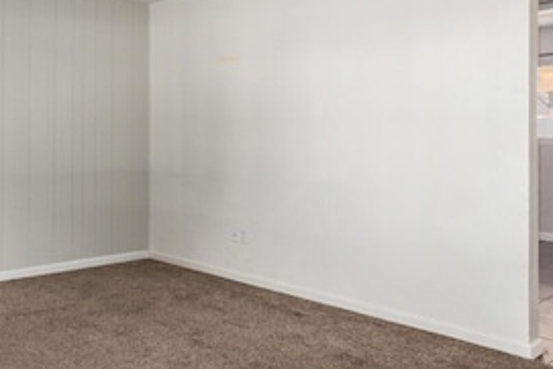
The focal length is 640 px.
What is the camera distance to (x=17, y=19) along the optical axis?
5.17 meters

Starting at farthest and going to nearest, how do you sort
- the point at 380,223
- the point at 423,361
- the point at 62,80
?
the point at 62,80
the point at 380,223
the point at 423,361

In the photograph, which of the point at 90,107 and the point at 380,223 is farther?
the point at 90,107

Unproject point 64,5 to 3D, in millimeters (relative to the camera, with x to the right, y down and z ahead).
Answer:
(-1939, -1642, 5498)

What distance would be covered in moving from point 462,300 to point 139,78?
11.8 ft

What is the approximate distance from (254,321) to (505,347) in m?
1.51

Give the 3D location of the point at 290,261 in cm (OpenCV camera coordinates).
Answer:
(8, 60, 523)

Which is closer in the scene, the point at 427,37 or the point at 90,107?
the point at 427,37

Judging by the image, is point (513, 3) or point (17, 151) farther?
point (17, 151)

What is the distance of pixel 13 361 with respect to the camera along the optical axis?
348cm

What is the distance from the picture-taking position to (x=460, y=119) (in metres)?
4.24

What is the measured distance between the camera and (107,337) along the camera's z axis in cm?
398

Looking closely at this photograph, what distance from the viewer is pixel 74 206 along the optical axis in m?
5.73

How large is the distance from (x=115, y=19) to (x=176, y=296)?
2748 mm

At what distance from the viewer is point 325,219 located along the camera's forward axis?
497 cm

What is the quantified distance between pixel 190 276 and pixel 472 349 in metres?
2.45

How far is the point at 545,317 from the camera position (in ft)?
16.6

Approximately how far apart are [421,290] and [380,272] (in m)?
0.31

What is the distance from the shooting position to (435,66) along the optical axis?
432cm

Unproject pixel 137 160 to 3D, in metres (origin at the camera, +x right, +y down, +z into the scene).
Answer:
(-1.40, -0.25, 6.25)

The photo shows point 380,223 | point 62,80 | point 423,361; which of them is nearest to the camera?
point 423,361

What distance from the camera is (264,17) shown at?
5.25m

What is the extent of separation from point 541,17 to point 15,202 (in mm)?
5915
